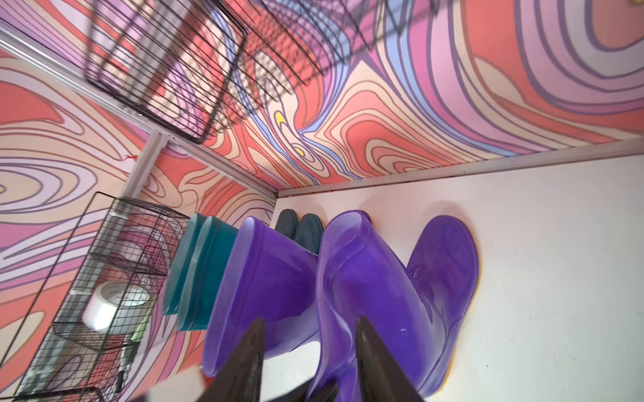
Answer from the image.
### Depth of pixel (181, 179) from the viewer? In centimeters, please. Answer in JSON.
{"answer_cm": 62}

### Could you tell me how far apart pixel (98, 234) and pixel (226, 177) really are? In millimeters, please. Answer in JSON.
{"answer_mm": 330}

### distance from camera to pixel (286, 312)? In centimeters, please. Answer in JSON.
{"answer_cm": 32}

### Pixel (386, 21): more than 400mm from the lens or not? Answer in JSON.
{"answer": false}

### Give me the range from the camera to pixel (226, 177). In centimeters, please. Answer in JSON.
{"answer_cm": 72}

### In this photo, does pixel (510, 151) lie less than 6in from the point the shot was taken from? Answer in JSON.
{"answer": false}

